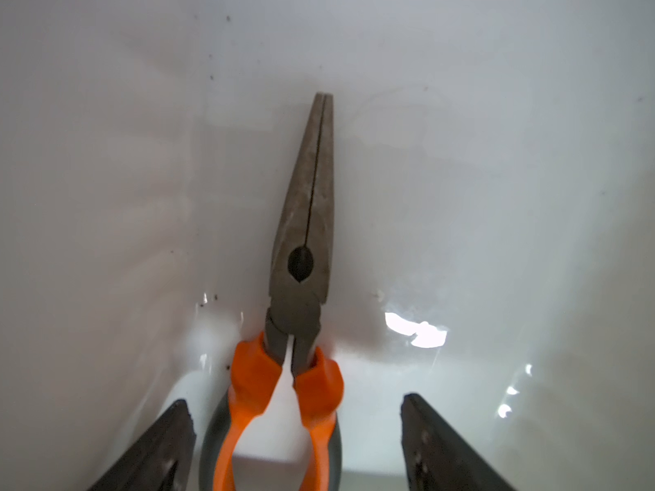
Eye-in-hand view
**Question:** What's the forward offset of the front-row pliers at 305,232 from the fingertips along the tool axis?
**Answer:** 0.010 meters

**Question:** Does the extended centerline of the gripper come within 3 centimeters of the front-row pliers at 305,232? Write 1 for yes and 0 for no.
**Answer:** 0

